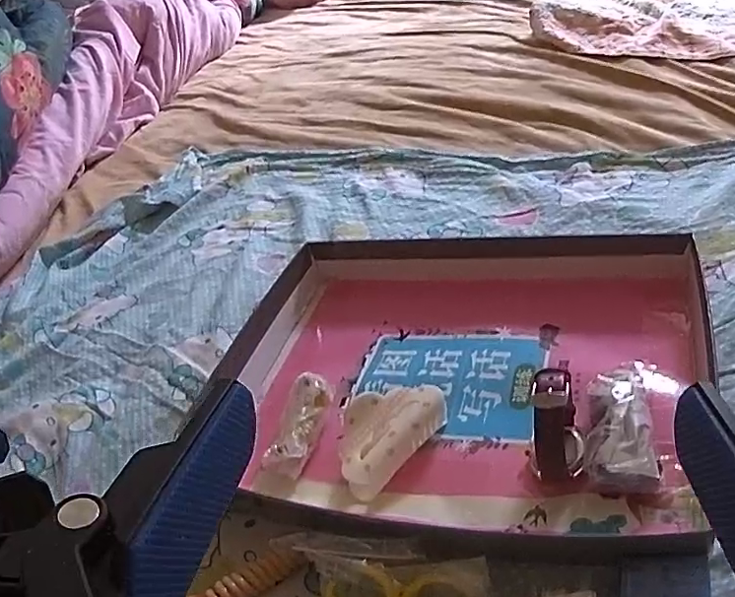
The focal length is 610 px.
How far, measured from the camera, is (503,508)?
302 mm

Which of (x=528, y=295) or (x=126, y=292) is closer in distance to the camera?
(x=528, y=295)

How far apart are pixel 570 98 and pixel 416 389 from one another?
47.5 centimetres

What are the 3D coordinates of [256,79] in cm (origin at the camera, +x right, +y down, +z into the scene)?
(-21.1, -39.1, 104.0)

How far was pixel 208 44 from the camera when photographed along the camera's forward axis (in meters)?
1.22

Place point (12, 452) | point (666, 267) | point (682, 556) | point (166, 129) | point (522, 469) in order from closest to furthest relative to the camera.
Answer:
point (682, 556)
point (522, 469)
point (666, 267)
point (12, 452)
point (166, 129)

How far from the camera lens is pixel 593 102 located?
0.64 metres

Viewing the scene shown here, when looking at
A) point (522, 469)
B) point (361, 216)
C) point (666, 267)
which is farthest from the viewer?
point (361, 216)

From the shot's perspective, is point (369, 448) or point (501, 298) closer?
point (369, 448)

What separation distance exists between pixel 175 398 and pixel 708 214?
17.29 inches

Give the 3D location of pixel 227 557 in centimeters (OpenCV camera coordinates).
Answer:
(-8.6, 15.2, 32.8)

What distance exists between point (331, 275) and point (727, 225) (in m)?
0.32

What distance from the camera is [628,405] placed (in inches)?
11.51

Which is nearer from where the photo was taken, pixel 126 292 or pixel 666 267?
pixel 666 267

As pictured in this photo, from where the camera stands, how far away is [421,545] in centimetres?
27.5

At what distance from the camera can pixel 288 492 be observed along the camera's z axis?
352 mm

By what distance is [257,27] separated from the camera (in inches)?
57.24

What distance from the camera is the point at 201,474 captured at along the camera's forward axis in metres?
0.10

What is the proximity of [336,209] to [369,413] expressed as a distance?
0.30 metres

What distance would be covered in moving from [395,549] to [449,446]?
8.8 centimetres

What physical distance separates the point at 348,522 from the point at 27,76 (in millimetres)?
737

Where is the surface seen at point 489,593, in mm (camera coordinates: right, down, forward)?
(52, 141, 258)

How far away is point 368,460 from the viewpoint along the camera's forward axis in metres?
0.32
